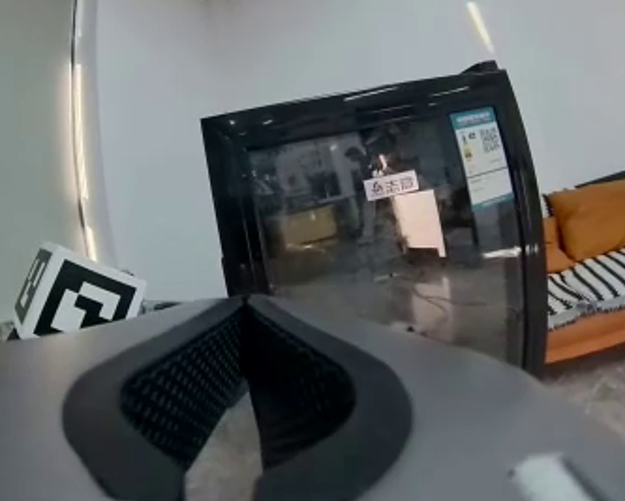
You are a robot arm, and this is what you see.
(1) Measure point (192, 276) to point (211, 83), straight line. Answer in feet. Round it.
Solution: About 4 ft, straight-line.
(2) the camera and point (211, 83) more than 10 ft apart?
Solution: No
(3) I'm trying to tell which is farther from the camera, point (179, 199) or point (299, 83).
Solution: That would be point (299, 83).
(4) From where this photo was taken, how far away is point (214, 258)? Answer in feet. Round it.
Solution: I'd say 5 ft.
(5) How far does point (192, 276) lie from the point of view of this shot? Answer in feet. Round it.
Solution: The depth is 5 ft.
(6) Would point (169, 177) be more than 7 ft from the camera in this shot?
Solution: No
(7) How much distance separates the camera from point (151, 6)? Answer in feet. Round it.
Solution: Roughly 3 ft from the viewpoint.
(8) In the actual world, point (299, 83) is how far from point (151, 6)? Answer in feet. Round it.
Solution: Just about 3 ft.
